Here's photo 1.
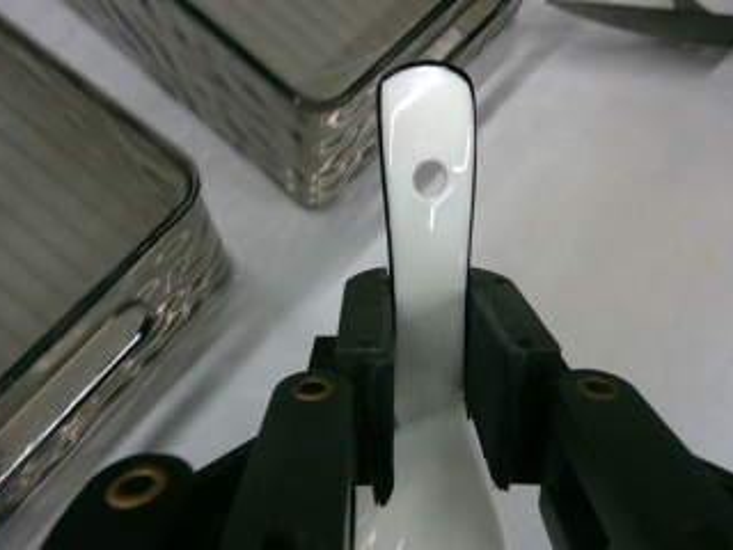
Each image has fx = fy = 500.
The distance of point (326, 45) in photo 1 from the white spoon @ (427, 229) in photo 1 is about 17.5 cm.
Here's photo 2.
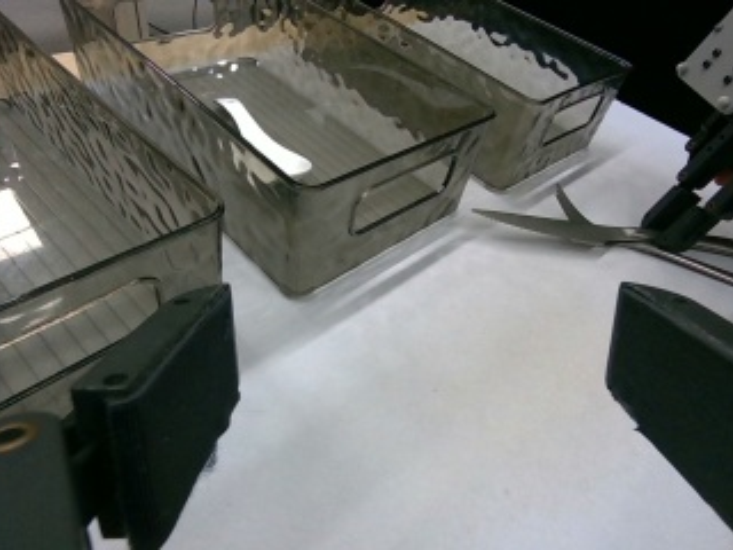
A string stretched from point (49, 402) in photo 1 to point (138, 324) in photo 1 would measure 2.9 cm.
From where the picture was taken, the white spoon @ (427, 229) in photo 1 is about 8.2 cm away.
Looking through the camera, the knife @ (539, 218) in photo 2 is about 34.7 cm away.
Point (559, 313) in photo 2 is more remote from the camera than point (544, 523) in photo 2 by 9.1 cm.
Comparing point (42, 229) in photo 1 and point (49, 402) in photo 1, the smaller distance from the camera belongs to point (49, 402) in photo 1.
